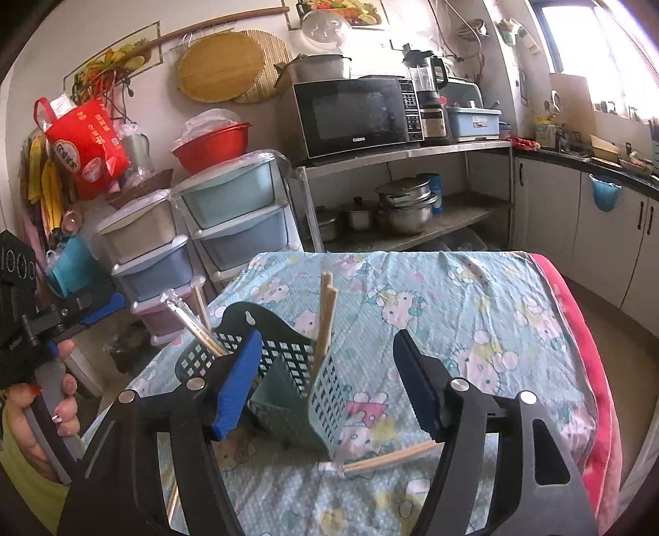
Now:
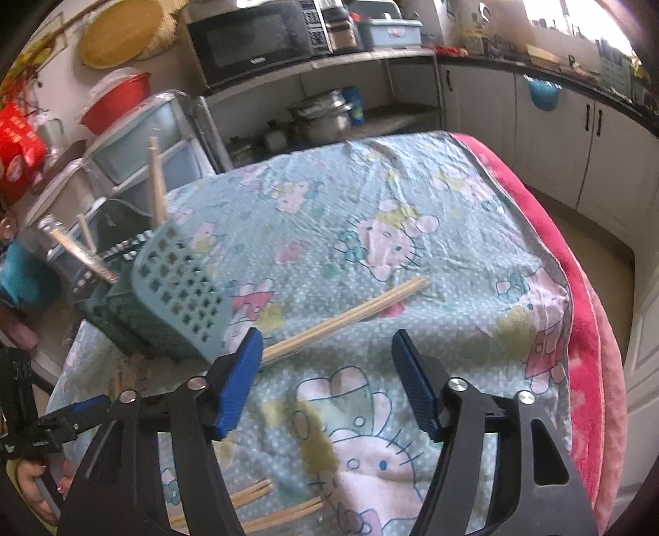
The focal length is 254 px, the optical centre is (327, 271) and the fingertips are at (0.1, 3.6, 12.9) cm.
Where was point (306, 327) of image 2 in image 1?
[418, 441]
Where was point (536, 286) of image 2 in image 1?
[576, 418]
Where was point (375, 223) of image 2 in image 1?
[471, 355]
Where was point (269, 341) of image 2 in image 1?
[387, 448]
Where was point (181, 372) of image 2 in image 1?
[291, 457]
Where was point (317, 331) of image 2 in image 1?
[427, 446]
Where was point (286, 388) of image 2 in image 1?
[395, 483]
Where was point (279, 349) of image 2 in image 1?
[397, 457]
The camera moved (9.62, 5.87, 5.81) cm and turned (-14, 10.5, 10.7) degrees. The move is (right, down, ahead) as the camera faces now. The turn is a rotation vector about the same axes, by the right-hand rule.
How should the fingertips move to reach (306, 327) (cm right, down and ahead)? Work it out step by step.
Match in image 1: (418, 441)
Lens distortion: too large to triangulate
Estimated depth ≈ 20.6 cm
Right of the camera = (x - centre x) × depth / focal length = (306 - 327) × 20.6 / 254 = -1.7 cm
Down from the camera = (y - centre y) × depth / focal length = (327 - 271) × 20.6 / 254 = 4.5 cm
From the fingertips = (right, down, depth) - fingertips = (-1.7, 4.5, 20.6) - (0.1, 3.6, 12.9) = (-1.8, 0.9, 7.7) cm
Is that point where the fingertips would close? no
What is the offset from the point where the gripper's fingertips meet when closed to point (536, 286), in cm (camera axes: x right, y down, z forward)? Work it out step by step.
Match in image 1: (576, 418)
Lens distortion: too large to triangulate
Estimated depth ≈ 16.3 cm
Right of the camera ≈ 18.1 cm
Down from the camera ≈ 1.4 cm
From the fingertips = (right, down, depth) - fingertips = (18.1, 1.4, 16.3) - (0.1, 3.6, 12.9) = (18.0, -2.2, 3.4) cm
Is that point where the fingertips would close? no
